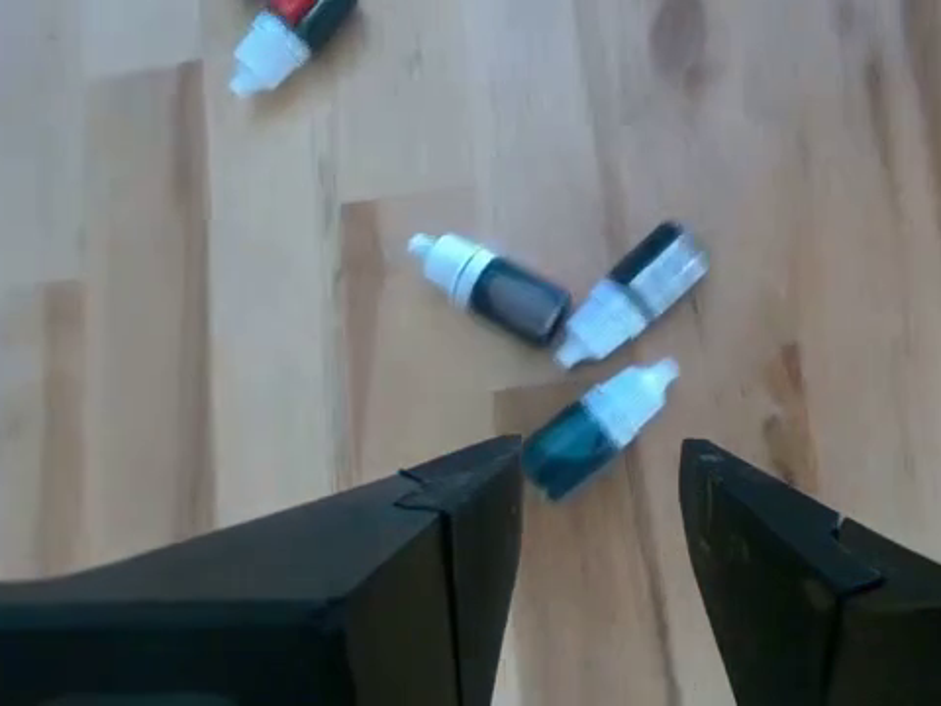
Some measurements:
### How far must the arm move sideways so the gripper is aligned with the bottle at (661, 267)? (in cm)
right: 1.8 centimeters

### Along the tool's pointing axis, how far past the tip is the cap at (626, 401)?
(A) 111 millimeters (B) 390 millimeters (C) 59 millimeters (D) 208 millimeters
(C) 59 millimeters

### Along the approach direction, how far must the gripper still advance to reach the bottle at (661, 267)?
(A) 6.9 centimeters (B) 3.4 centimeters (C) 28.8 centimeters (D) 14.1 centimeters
(A) 6.9 centimeters

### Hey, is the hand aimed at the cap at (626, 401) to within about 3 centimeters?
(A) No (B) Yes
(B) Yes

